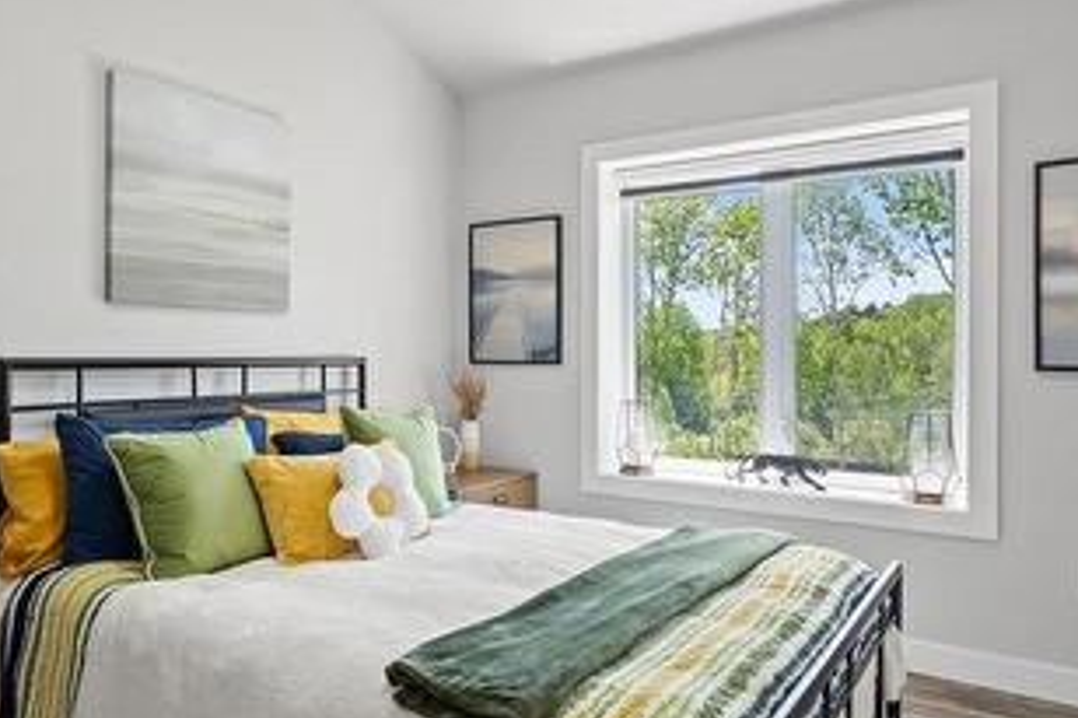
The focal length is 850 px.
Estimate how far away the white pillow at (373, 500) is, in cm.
241.8
